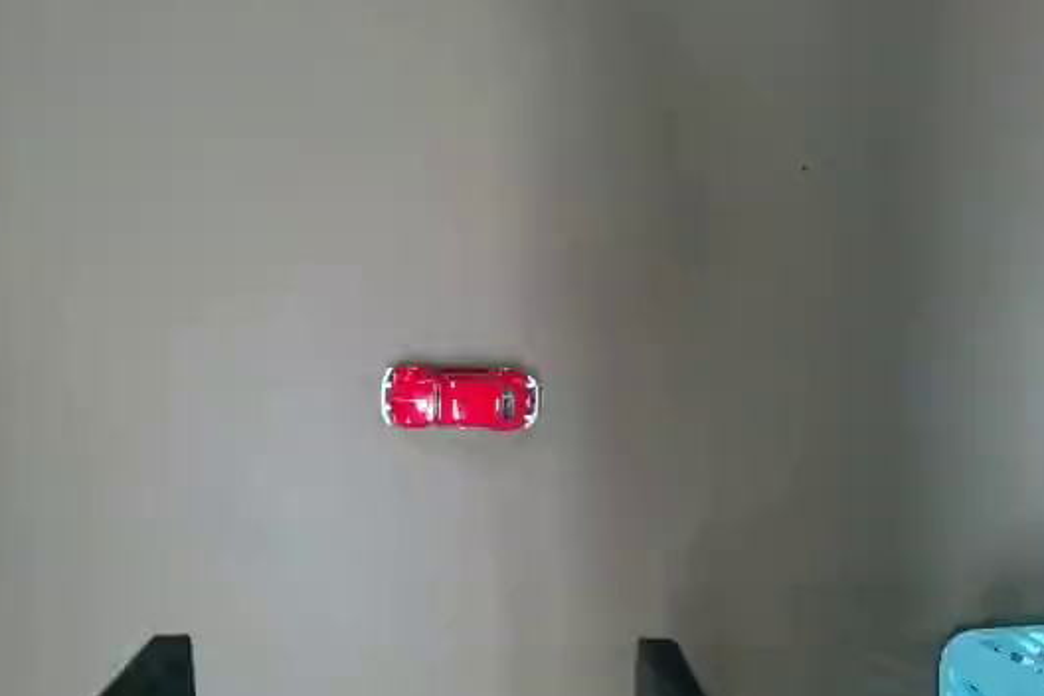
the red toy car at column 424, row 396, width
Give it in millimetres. 42 mm
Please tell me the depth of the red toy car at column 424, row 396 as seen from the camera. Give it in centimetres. 56 cm
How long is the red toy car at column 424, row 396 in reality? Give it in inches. 5 in
